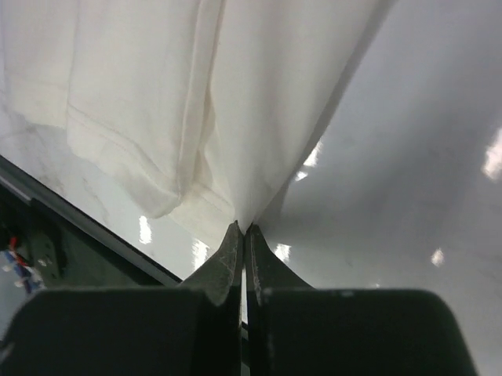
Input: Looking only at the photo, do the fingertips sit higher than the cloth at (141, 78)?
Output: No.
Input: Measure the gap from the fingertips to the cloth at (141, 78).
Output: About 87 mm.
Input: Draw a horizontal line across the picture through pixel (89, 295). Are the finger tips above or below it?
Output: Above.
